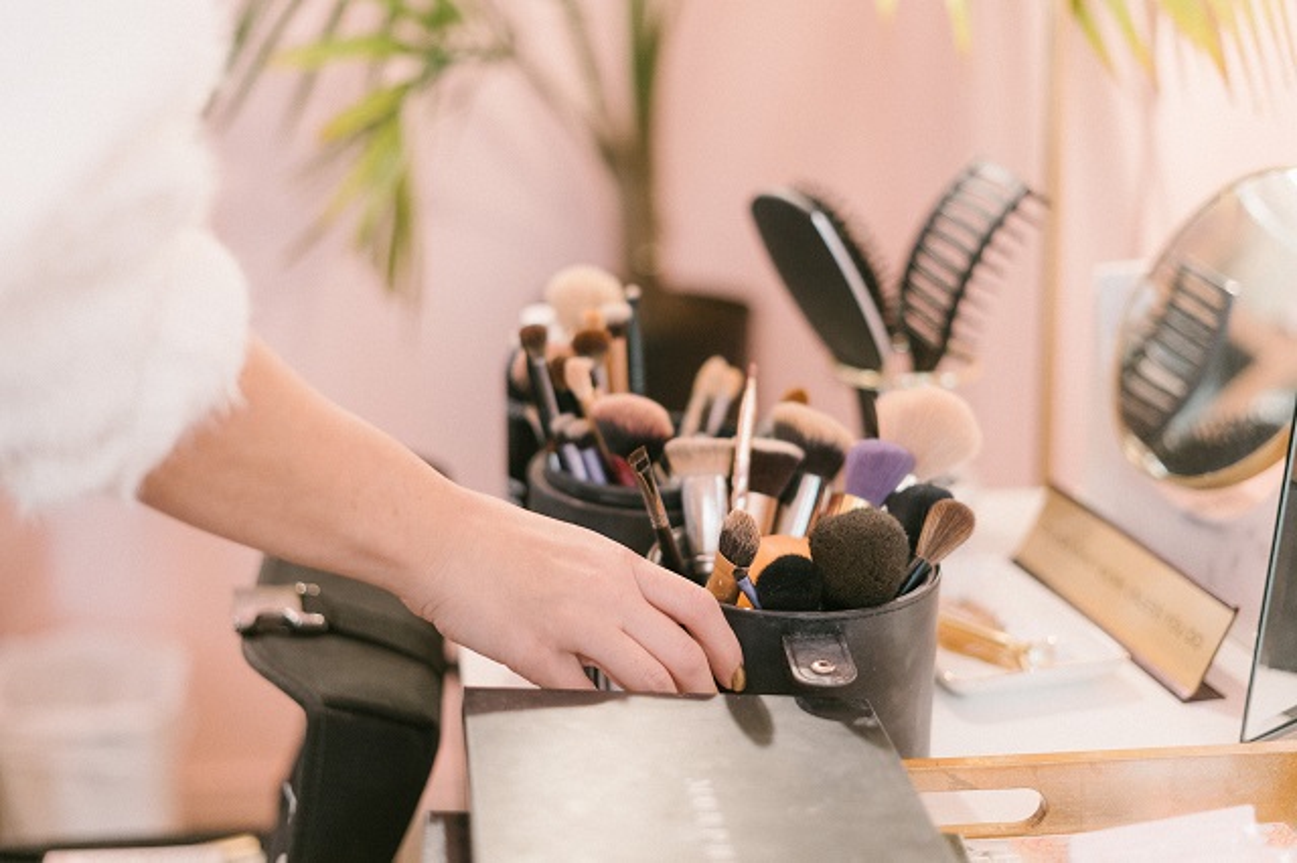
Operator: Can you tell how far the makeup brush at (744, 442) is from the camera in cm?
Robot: 92.9
